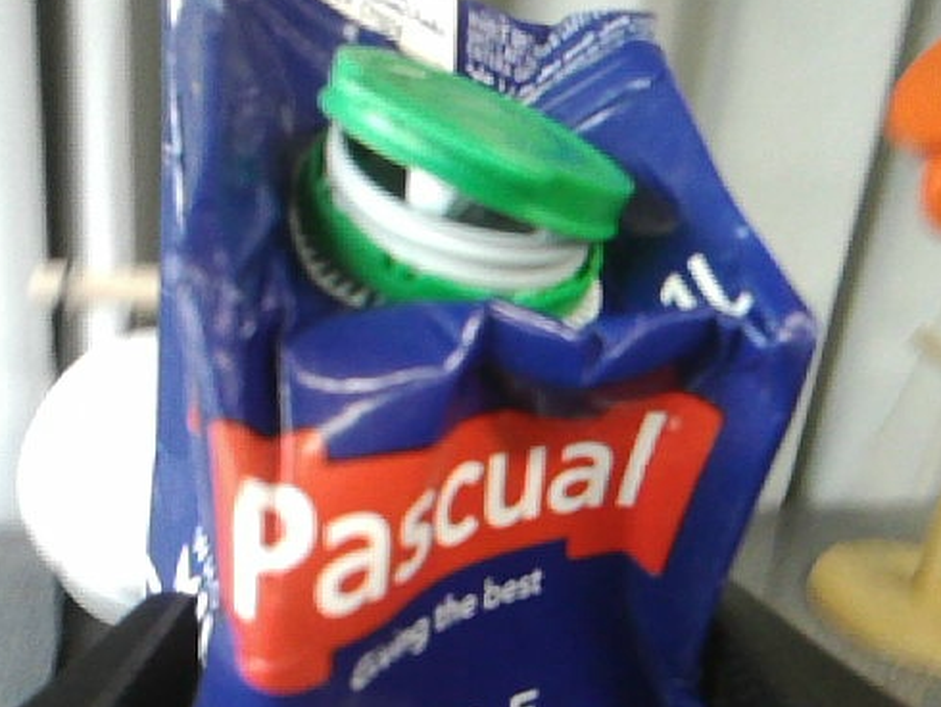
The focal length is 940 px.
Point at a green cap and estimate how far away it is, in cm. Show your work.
Pixel: (519, 162)
Edge pixels: (330, 71), (621, 211)
Span in pixels = √((621 - 330)² + (211 - 71)²) = 323 px
Actual span ≈ 2.9 cm
Depth = focal length · actual span / span in pixels = 940 · 2.9 / 323 = 8.4 cm
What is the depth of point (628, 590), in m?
0.091
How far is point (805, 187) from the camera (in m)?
0.608
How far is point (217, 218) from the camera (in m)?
0.074
